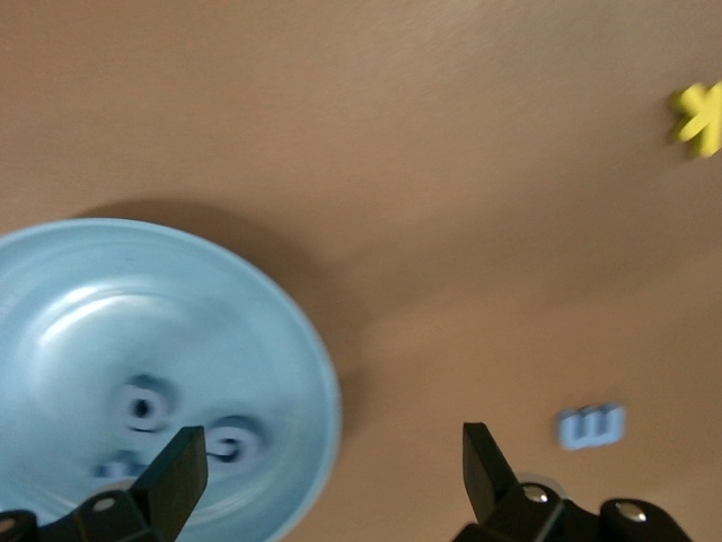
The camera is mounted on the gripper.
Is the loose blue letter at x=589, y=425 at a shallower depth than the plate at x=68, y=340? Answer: No.
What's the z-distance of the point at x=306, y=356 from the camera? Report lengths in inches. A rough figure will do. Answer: It's roughly 9 inches from the lens.
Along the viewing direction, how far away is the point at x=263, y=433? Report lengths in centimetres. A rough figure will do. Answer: Roughly 24 centimetres from the viewpoint.
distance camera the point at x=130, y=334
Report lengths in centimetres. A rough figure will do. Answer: Around 22 centimetres.
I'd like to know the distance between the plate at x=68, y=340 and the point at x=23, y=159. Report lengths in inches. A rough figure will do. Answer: About 3 inches.
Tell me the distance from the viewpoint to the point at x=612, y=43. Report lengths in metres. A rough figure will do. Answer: 0.21 metres.
